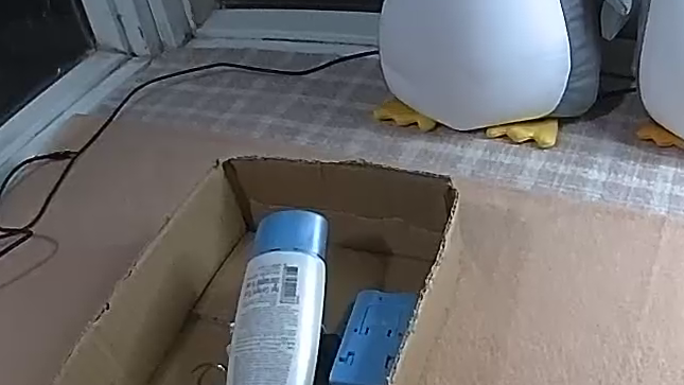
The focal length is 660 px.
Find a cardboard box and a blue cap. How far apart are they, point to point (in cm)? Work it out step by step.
Cardboard box: pixel (154, 345), depth ≈ 36.7 cm
Blue cap: pixel (288, 230), depth ≈ 35.1 cm
Offset across the image ≈ 11.2 cm
Depth offset = 36.7 - 35.1 = 1.6 cm
Total distance = √(offset across the image² + depth offset²) = √(11.2² + 1.6²) = 11.3 cm
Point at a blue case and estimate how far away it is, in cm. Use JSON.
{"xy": [378, 326], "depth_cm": 35.7}
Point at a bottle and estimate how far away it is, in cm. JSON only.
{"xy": [277, 321], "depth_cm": 32.1}
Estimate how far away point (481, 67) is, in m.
0.458
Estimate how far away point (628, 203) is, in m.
0.443
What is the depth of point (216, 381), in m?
0.359
